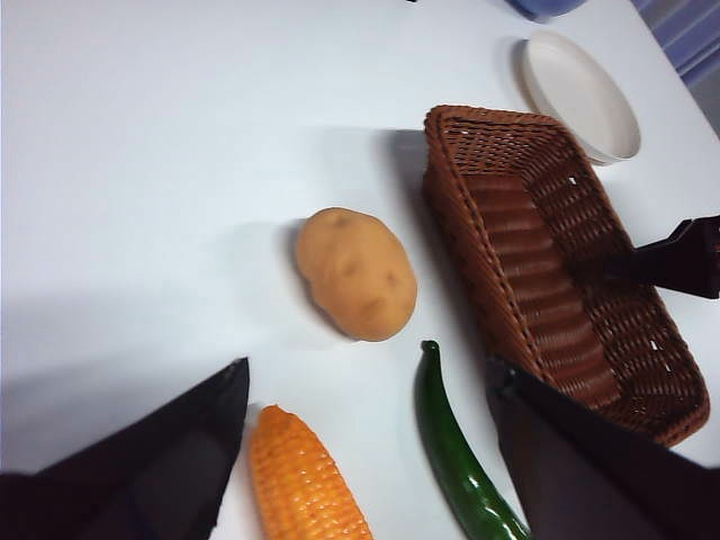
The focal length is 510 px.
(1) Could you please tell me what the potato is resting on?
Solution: The potato is resting on a white surface.
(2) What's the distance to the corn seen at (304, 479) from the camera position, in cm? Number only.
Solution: 24.8
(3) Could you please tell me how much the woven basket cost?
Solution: Sorry, the photo can't show its price.
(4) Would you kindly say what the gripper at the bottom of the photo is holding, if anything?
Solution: It doesn't appear to be holding anything.
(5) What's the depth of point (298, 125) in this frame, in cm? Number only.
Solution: 41.4
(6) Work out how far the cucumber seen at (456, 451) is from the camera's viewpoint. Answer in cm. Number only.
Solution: 31.8
